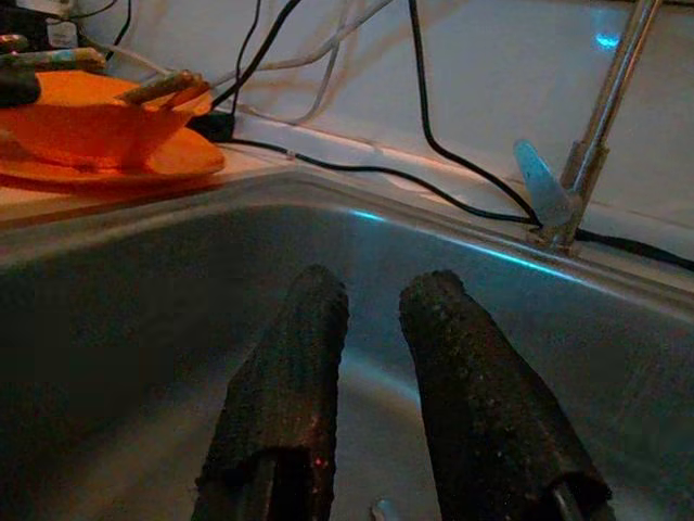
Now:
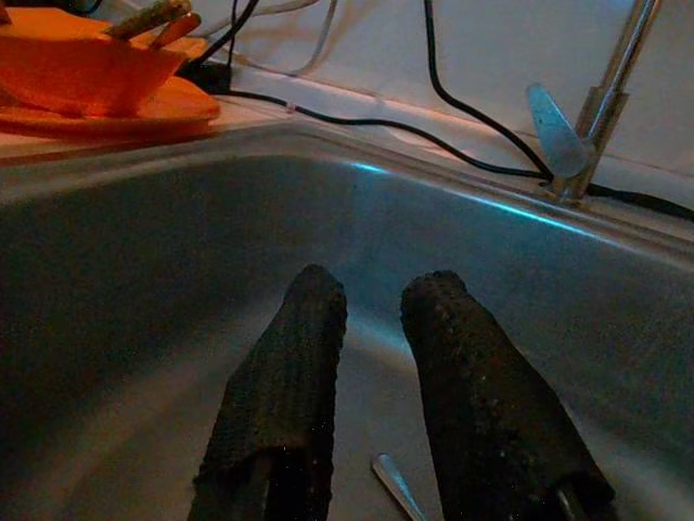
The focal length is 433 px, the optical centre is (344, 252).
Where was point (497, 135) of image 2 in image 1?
[487, 183]
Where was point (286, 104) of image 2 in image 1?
[287, 152]
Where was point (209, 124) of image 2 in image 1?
[215, 175]
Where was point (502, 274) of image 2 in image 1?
[496, 318]
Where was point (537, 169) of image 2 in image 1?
[526, 215]
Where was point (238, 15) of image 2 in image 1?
[242, 70]
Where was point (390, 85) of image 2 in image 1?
[386, 134]
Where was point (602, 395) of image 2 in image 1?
[597, 439]
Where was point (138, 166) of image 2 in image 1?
[146, 220]
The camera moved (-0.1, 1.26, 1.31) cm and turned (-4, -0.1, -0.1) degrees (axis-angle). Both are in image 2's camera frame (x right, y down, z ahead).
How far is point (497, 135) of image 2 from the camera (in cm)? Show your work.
Match in image 1: (487, 183)
Lens distortion: small
Without the rotation = (487, 183) rotated by (4, 0.1, 0.1) degrees = (490, 152)
Shift in y = 152 − 135 = 17 px
Pixels from centre = 152 − 252 = -100 px
Depth = (focal length × move down − pixels from centre × move ahead) ÷ shift = (433 × 1.26 − (-100) × 1.31) ÷ 17 = (545.58 − (-131)) ÷ 17 = 676.58 ÷ 17 = 39.8 cm
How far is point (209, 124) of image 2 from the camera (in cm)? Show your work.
Match in image 1: (215, 175)
Lens distortion: small
Without the rotation = (215, 175) rotated by (4, 0.1, 0.1) degrees = (214, 143)
Shift in y = 143 − 124 = 19 px
Pixels from centre = 143 − 252 = -109 px
Depth = (focal length × move down − pixels from centre × move ahead) ÷ shift = (433 × 1.26 − (-109) × 1.31) ÷ 19 = (545.58 − (-142.79)) ÷ 19 = 688.37 ÷ 19 = 36.2 cm
